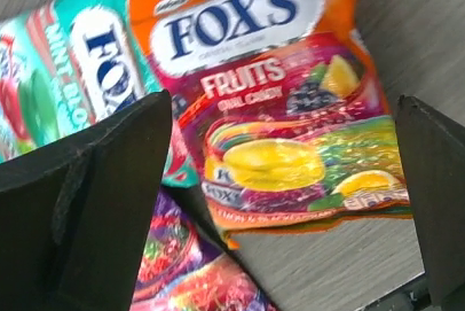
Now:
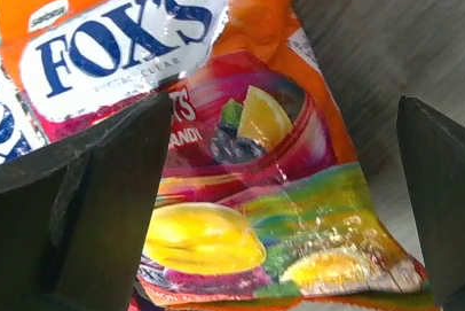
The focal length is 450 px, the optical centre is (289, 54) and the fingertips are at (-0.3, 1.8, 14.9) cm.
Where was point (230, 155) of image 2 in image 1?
[308, 104]
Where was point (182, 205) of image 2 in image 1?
[265, 141]
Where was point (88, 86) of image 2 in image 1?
[202, 52]
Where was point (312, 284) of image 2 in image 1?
[354, 194]
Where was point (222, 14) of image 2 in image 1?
[317, 6]
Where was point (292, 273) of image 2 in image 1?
[341, 187]
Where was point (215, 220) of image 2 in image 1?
[289, 151]
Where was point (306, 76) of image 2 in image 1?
[363, 56]
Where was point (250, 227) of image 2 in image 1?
[316, 154]
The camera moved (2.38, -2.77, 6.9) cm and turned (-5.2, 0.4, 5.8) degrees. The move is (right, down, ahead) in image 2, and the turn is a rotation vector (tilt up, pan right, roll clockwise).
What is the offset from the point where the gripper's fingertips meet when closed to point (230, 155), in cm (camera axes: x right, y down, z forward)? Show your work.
Same point in image 1: (308, 104)
Lens distortion: small
With the camera's turn undone = (308, 104) rotated by (5.2, -0.4, -5.8) degrees = (308, 61)
Shift in y = 61 - 155 = -94 px
Pixels from centre = 61 - 54 = 7 px
Depth = (focal length * move down - pixels from centre * move ahead) / shift = (450 * (-2.77) - 7 * 6.9) / (-94) = (-1246.5 - 48.3) / (-94) = -1294.8 / (-94) = 13.8 cm
Right of the camera = (x - centre x) * depth / focal length = (230 - 289) * 13.8 / 450 = -1.8 cm
Down from the camera = (y - centre y) * depth / focal length = (155 - 54) * 13.8 / 450 = 3.1 cm
From the fingertips = (right, down, depth) - fingertips = (-1.8, 3.1, 13.8) - (-0.3, 1.8, 14.9) = (-1.5, 1.3, -1.1) cm
Between the fingers? yes
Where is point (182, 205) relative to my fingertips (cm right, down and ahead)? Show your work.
Same point in image 1: (265, 141)
Lens distortion: small
With the camera's turn undone = (265, 141) rotated by (5.2, -0.4, -5.8) degrees = (269, 101)
Shift in y = 101 - 205 = -104 px
Pixels from centre = 101 - 54 = 47 px
Depth = (focal length * move down - pixels from centre * move ahead) / shift = (450 * (-2.77) - 47 * 6.9) / (-104) = (-1246.5 - 324.3) / (-104) = -1570.8 / (-104) = 15.1 cm
Right of the camera = (x - centre x) * depth / focal length = (182 - 289) * 15.1 / 450 = -3.6 cm
Down from the camera = (y - centre y) * depth / focal length = (205 - 54) * 15.1 / 450 = 5.1 cm
From the fingertips = (right, down, depth) - fingertips = (-3.6, 5.1, 15.1) - (-0.3, 1.8, 14.9) = (-3.3, 3.3, 0.2) cm
Between the fingers? no
